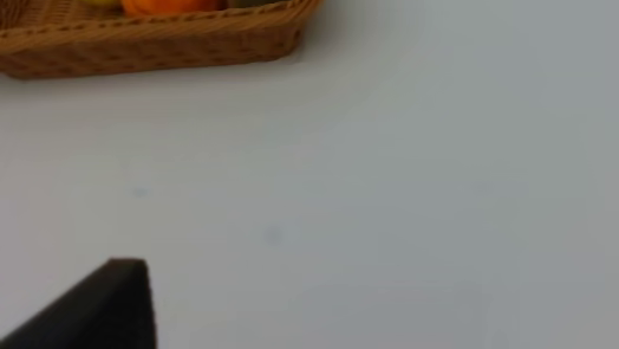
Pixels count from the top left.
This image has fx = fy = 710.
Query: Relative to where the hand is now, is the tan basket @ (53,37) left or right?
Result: Left
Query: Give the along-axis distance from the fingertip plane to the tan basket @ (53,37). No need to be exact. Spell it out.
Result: Three hundred seventy-eight millimetres
